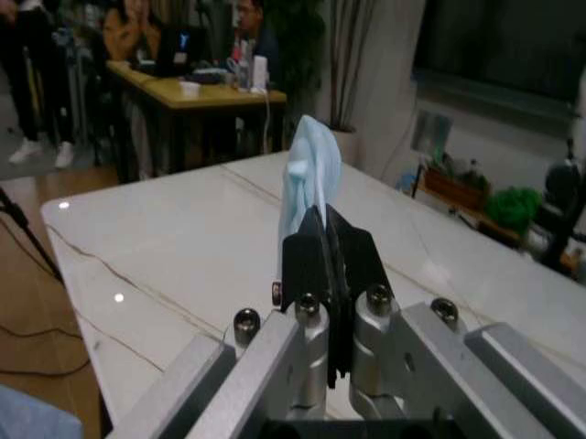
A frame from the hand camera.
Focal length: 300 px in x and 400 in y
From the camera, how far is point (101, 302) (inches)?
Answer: 16.6 inches
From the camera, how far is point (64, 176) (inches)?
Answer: 92.0 inches
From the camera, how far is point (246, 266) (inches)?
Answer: 20.7 inches
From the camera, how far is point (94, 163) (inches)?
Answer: 101.4 inches
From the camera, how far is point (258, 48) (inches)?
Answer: 84.2 inches
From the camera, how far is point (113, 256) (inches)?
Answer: 19.6 inches
